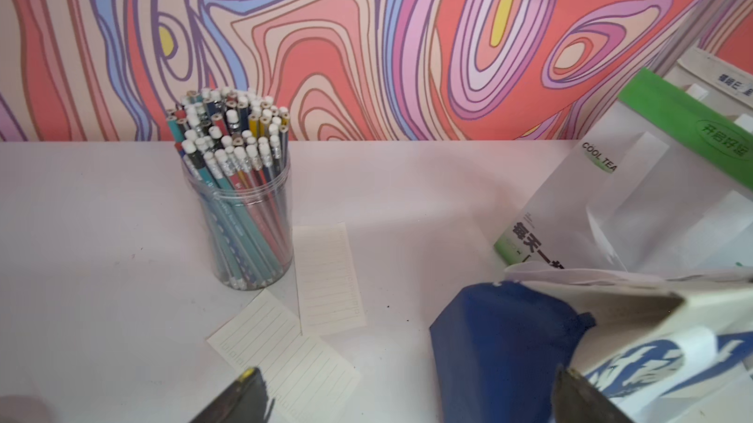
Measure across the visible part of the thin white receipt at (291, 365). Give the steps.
Actual span ≈ 14.0 cm
Edge pixels: (238, 314), (340, 412)
Apparent span = √((340 − 238)² + (412 − 314)²) = 141 px
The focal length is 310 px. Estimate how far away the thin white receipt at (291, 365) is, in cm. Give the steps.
Distance = focal length × actual span ÷ apparent span = 310 × 14.0 ÷ 141 = 30.8 cm
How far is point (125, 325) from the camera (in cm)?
29.7
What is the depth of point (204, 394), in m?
0.280
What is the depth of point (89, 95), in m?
0.385
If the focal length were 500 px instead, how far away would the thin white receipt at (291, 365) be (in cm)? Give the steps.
Distance = focal length × actual span ÷ apparent span = 500 × 14.0 ÷ 141 = 49.6 cm
